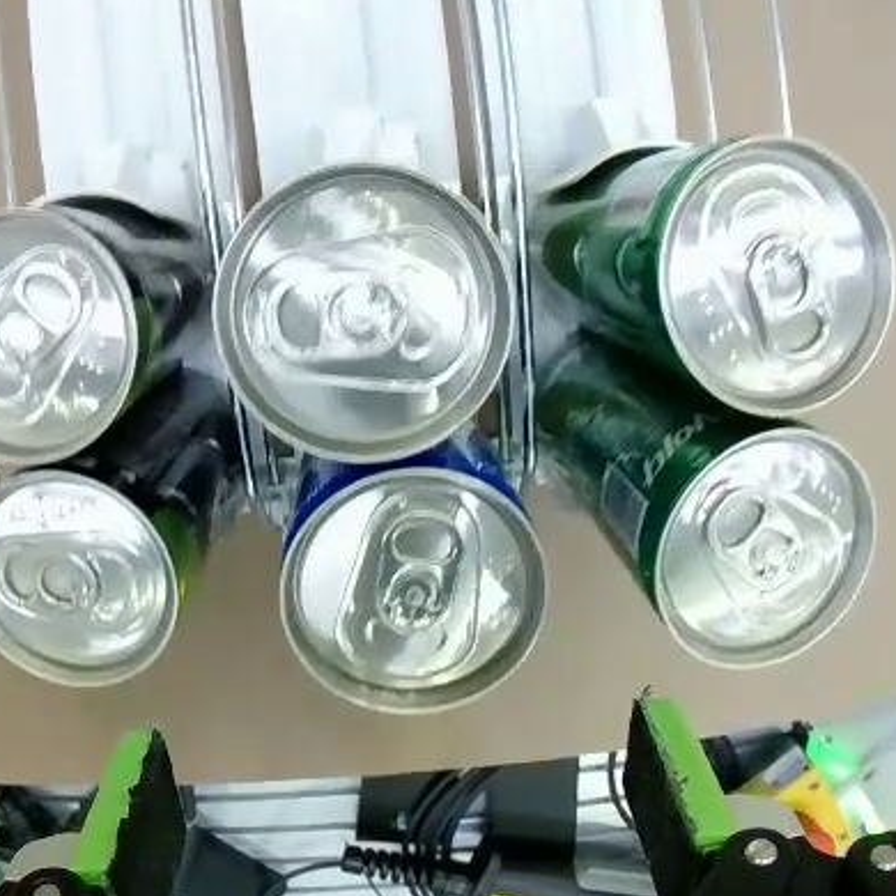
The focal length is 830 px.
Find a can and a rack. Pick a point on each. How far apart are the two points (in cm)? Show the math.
Can: pixel (366, 302), depth ≈ 13.9 cm
Rack: pixel (217, 175), depth ≈ 25.4 cm
Difference in the image plane ≈ 8.5 cm
Depth difference = 25.4 - 13.9 = 11.5 cm
Straight-line distance = √(difference in the image plane² + depth difference²) = √(8.5² + 11.5²) = 14.3 cm
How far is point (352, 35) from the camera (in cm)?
23.8
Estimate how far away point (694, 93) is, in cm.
24.4
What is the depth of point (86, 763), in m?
0.348
